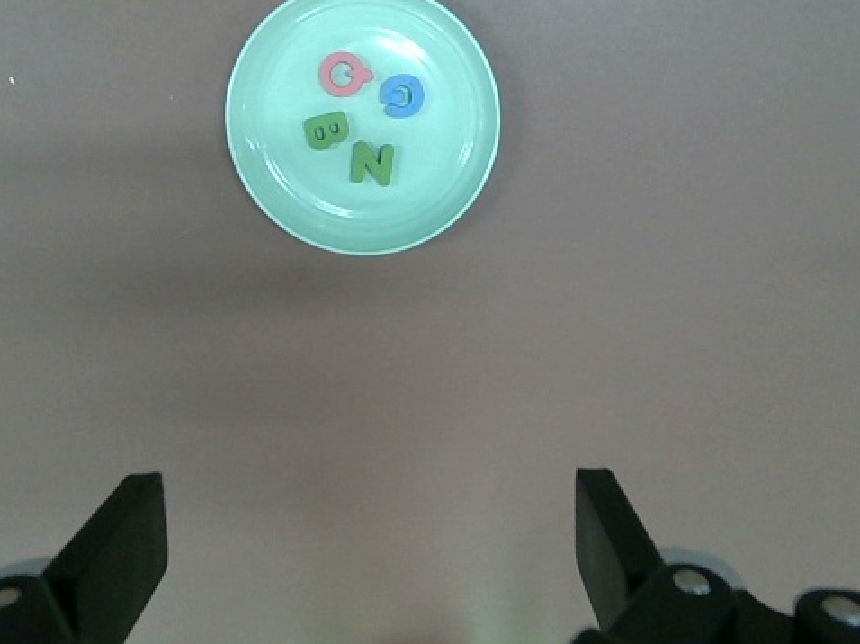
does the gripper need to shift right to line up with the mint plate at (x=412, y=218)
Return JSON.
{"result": true}
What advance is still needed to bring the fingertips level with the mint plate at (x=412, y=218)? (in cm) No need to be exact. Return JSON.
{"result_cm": 37}
